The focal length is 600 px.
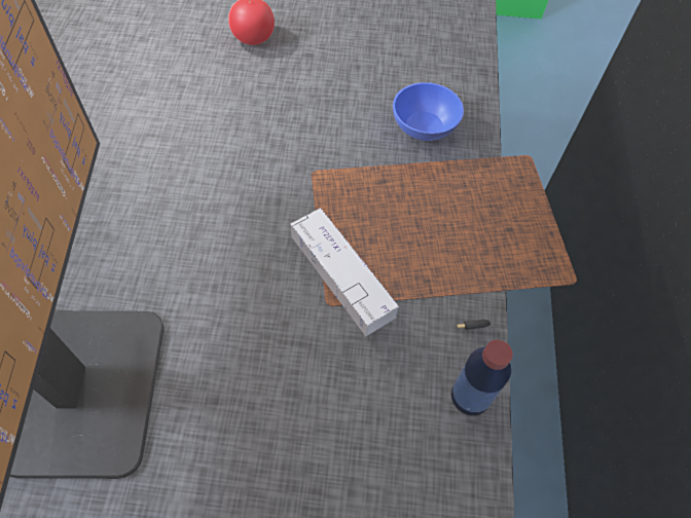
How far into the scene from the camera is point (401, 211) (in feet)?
3.08

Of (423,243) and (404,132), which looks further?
(404,132)

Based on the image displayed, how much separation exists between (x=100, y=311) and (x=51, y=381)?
0.15 metres

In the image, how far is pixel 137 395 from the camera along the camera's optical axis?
76.5cm

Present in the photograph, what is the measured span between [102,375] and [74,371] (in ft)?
0.13

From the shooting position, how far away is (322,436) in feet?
2.48

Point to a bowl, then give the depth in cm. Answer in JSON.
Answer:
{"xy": [427, 111], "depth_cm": 104.8}

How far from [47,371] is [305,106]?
1.992ft

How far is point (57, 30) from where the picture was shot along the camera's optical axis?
113.7 centimetres

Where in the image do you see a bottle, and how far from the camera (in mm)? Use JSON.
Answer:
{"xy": [482, 378], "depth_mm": 684}

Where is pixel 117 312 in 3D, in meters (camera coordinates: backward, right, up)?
(-0.824, -0.312, -0.074)

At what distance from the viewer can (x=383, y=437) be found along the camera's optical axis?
75.7 cm

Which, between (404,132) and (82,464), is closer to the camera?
(82,464)

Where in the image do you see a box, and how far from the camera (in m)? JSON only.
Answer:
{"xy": [343, 271], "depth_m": 0.837}

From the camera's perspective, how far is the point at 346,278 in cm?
83.2

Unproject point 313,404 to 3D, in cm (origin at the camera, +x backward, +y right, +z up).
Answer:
(-77.6, -4.1, -18.7)

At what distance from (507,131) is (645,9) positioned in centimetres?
74.3

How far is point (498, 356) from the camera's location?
66.1 centimetres

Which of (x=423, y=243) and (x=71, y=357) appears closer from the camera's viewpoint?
(x=71, y=357)

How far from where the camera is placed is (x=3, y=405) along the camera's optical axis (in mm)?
563
